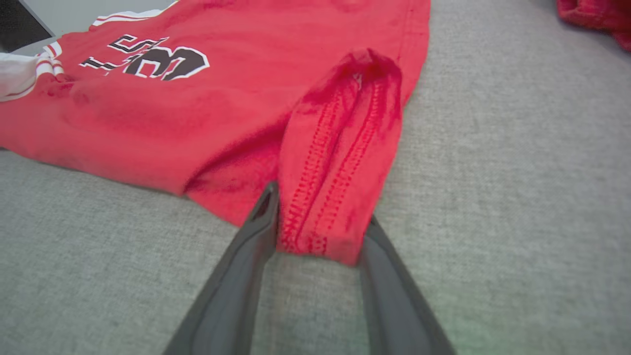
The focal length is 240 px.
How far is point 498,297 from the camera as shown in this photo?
7.5 centimetres

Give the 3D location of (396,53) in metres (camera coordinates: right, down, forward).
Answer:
(0.051, -0.076, 0.152)

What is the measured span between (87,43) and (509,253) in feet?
1.305

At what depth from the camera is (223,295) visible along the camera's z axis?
63 millimetres

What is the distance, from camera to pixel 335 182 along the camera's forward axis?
0.094 meters

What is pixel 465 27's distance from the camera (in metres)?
0.167

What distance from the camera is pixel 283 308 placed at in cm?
8.3

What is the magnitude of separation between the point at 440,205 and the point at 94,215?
16.1cm

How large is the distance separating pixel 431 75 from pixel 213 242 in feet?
0.469

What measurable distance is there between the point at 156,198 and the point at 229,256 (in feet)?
0.224

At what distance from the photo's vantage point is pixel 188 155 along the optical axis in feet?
0.380

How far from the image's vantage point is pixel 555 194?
90mm

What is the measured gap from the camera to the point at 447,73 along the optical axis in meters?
0.137

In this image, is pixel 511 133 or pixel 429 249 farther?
pixel 511 133

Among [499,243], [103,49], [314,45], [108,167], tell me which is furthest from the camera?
[103,49]

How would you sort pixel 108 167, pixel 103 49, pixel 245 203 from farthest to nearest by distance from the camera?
1. pixel 103 49
2. pixel 108 167
3. pixel 245 203

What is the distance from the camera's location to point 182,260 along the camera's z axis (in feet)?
0.320

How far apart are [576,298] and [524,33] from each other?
0.545ft

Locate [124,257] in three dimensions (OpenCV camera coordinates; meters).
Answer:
(-0.083, 0.037, 0.102)

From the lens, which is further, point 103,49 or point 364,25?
point 103,49

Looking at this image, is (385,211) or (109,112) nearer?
(385,211)

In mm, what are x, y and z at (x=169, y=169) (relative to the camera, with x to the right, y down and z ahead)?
(-70, -2, 115)

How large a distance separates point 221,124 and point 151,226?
0.059m
